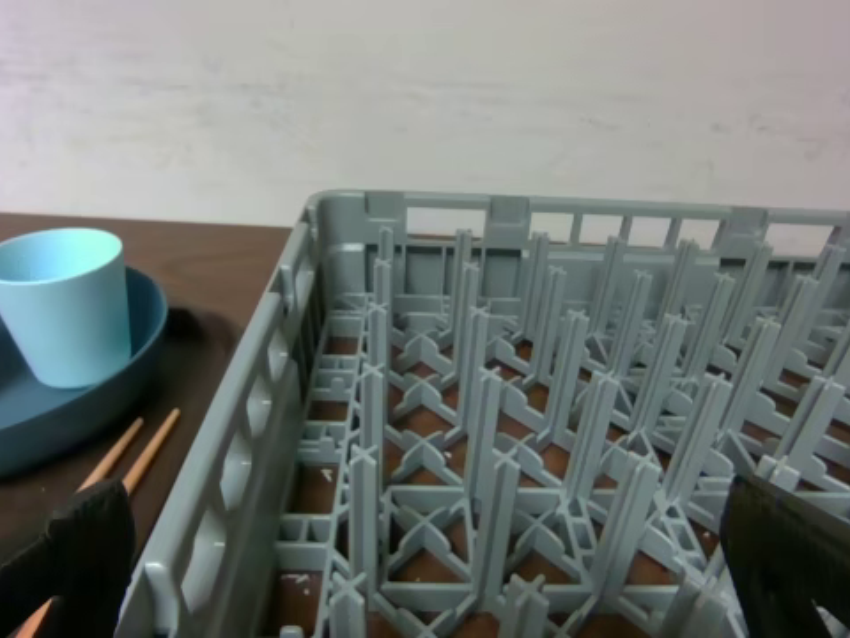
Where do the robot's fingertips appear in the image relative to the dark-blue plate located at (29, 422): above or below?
below
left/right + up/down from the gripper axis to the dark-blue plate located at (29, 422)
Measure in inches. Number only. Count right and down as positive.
(-7.8, 3.6)
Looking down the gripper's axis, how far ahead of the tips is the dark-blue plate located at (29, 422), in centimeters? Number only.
16.0
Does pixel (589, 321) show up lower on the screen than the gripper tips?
no
